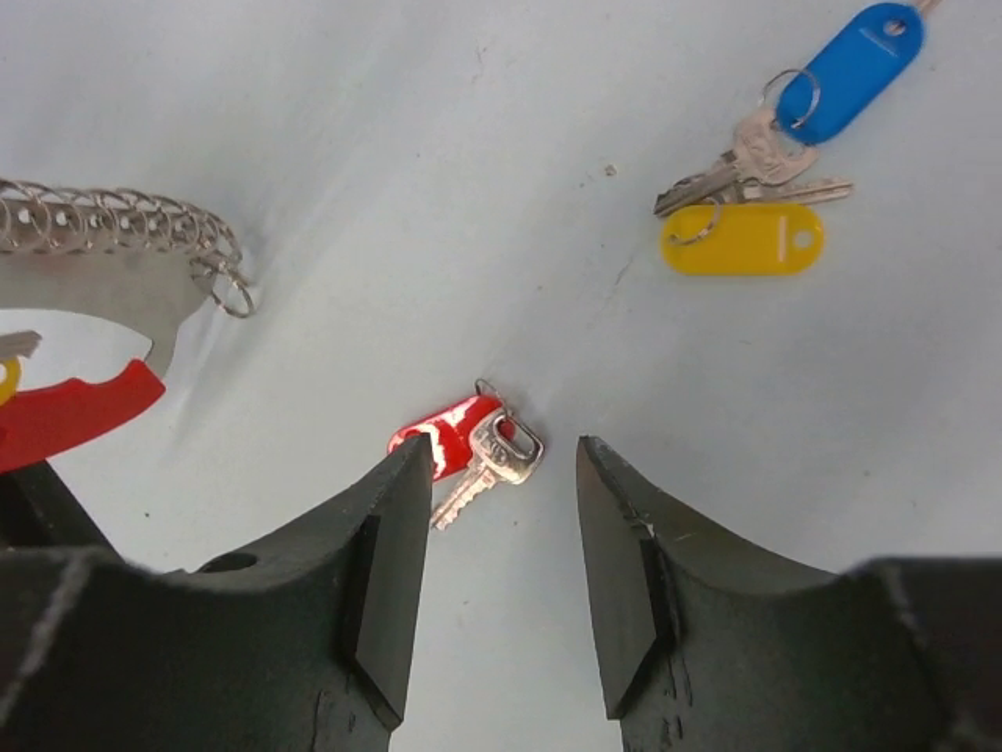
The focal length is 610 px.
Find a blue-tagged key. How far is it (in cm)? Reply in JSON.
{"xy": [874, 47], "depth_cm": 17.6}
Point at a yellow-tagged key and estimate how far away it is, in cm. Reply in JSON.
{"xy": [731, 238], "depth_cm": 18.4}
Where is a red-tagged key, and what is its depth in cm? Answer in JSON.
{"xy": [450, 426], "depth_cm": 20.9}
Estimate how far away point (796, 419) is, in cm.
18.1
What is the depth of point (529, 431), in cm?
20.4
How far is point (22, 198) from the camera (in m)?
0.166
